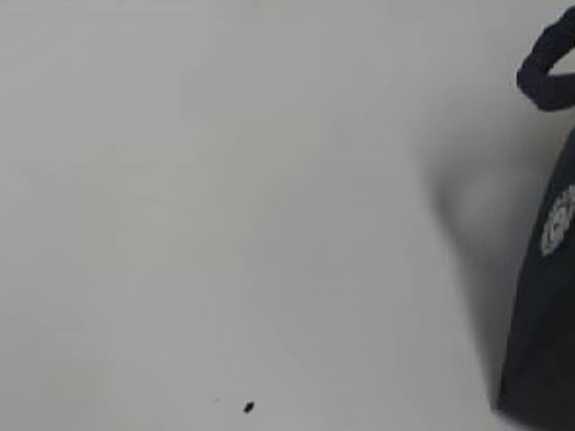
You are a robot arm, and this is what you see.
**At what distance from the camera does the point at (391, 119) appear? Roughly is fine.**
25 inches

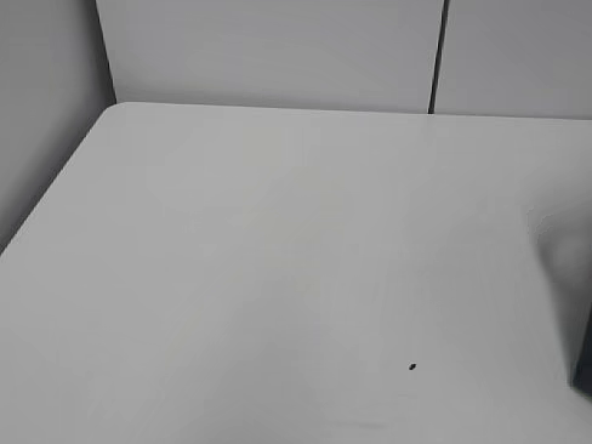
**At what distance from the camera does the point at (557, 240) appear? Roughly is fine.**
22 inches

